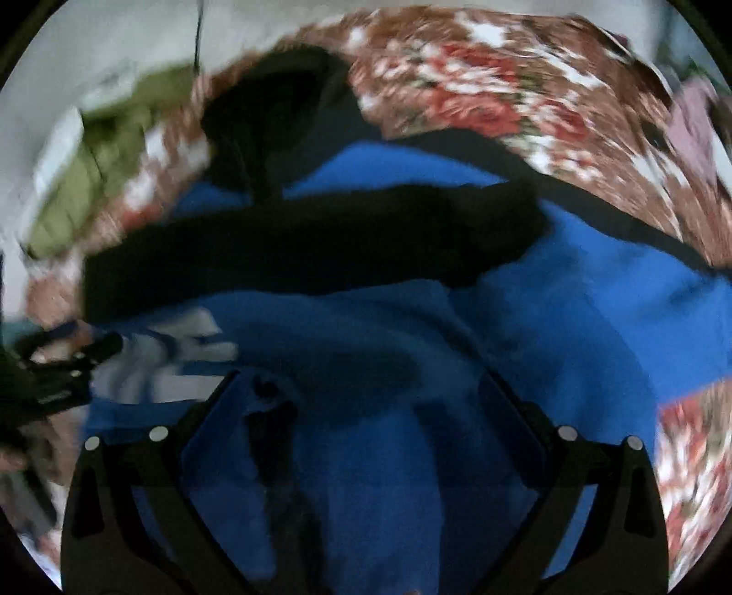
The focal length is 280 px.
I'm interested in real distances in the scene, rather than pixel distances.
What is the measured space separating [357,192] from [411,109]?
0.224 metres

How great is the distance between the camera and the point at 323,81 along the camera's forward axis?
0.266 m

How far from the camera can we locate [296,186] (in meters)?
0.220

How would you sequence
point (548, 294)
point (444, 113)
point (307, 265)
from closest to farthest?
point (548, 294)
point (307, 265)
point (444, 113)

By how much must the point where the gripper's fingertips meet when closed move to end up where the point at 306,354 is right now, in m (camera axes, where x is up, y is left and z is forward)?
(0.002, 0.036, 0.031)

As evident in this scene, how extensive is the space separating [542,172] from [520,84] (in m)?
0.238

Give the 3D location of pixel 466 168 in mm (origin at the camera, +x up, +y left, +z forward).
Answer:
(102, -80, 197)

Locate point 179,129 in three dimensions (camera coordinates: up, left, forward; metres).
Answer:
(0.336, 0.375, 0.396)

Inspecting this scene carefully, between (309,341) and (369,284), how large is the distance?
5.0 cm

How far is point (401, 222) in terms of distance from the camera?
0.179m

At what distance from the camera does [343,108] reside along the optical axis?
251 mm

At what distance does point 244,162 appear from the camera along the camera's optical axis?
244 mm

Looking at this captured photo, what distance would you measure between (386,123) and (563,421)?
0.353m

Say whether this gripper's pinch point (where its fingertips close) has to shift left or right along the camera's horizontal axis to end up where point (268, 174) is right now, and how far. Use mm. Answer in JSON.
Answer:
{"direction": "left", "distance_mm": 91}

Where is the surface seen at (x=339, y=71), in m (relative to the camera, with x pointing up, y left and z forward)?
(0.287, 0.033, 0.272)

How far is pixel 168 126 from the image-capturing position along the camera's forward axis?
40.8cm

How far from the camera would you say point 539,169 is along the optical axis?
24.7 cm

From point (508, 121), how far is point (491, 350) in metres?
0.321

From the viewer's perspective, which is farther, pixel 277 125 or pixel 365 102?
pixel 365 102

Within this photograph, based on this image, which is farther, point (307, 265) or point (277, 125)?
point (277, 125)

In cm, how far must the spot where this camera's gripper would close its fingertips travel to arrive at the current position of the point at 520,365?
8.1

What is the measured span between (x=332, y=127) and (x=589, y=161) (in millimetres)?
319

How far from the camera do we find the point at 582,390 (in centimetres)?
11.1

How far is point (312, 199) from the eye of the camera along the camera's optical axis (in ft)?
0.661

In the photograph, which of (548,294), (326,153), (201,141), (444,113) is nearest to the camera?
(548,294)
